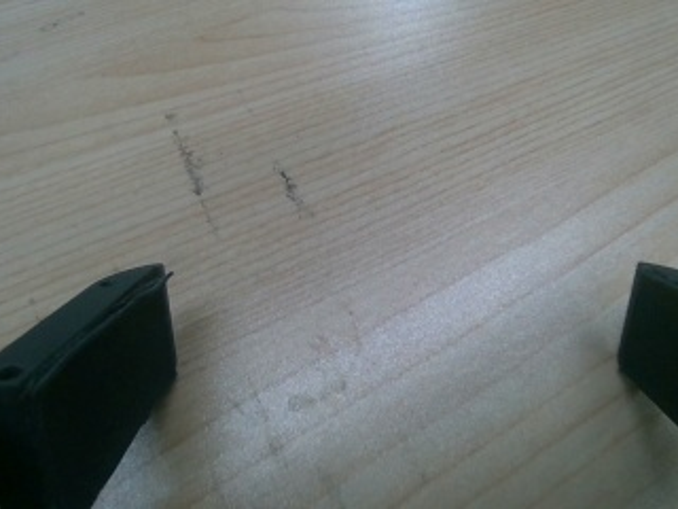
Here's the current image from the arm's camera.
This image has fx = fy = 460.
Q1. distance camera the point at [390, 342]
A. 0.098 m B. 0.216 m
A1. A.

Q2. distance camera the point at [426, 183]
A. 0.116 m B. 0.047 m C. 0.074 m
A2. A.

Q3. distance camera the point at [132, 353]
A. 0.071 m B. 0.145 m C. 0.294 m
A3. A.

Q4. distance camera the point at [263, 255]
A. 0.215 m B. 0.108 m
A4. B.

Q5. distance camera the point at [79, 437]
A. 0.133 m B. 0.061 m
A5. B.

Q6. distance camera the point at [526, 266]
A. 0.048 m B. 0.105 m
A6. B.

